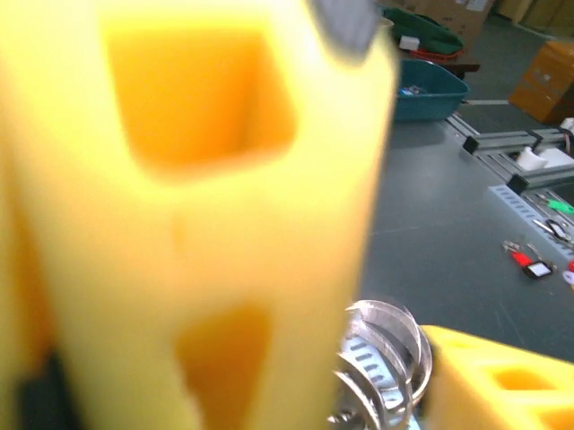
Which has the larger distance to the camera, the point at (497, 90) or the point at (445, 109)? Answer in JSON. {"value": "point at (497, 90)"}
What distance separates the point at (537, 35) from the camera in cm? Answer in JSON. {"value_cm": 367.2}
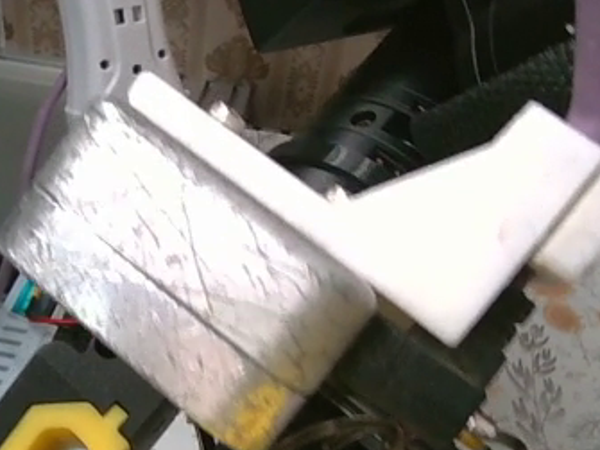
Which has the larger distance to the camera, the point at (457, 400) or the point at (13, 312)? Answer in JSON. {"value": "point at (13, 312)"}
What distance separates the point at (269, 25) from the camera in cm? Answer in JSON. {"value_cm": 18.8}
